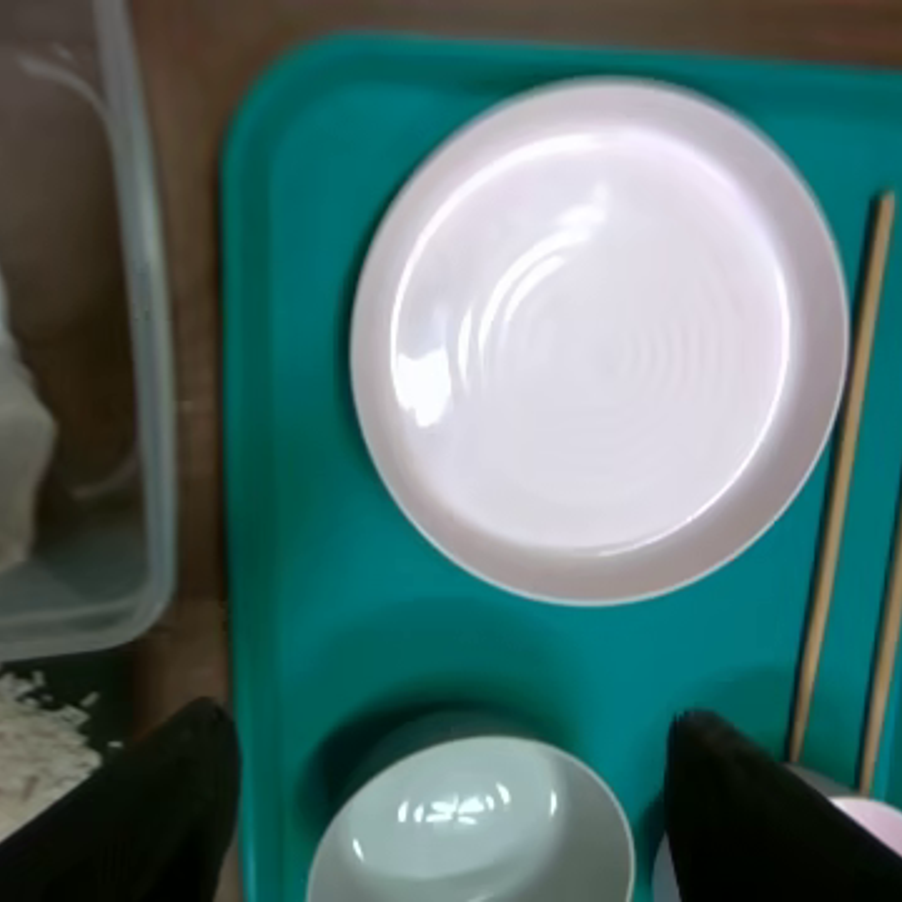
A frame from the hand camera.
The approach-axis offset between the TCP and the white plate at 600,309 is 230 mm.
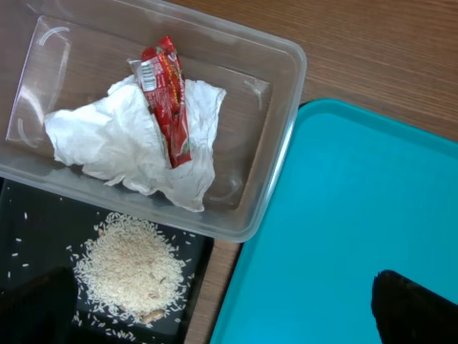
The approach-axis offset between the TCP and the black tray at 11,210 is 237 mm.
